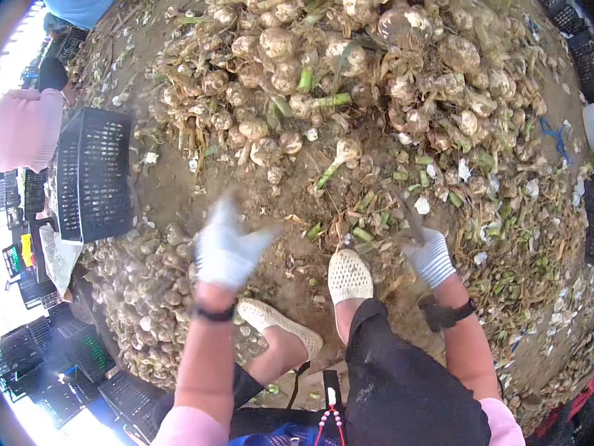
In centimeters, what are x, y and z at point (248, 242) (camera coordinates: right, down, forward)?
(-6.3, 2.5, 29.2)

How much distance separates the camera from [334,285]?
0.455m

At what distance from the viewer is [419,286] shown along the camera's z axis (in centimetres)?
45.1

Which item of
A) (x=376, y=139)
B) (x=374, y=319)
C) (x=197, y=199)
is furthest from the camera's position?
(x=197, y=199)

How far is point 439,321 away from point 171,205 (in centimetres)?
72.0

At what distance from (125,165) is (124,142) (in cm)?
8.5

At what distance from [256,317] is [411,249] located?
15.14 inches

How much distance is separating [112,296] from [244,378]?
529mm

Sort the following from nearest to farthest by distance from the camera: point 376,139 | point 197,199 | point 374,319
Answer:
point 374,319
point 376,139
point 197,199

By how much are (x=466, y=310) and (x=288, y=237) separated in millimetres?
394

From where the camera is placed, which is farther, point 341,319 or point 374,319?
point 341,319

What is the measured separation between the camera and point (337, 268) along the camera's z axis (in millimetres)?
453

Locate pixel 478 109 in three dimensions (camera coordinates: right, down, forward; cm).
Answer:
(30.0, -18.9, 25.2)

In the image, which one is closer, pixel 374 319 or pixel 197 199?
pixel 374 319

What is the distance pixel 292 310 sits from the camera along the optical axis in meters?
0.544

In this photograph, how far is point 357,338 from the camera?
0.299 m

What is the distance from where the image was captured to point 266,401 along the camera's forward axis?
0.671 meters

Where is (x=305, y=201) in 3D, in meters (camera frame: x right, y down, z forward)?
(0.018, -0.046, 0.491)

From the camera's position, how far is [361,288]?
1.468 ft

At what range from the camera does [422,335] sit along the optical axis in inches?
18.34

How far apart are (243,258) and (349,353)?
216mm

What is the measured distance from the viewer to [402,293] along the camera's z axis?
1.489 ft
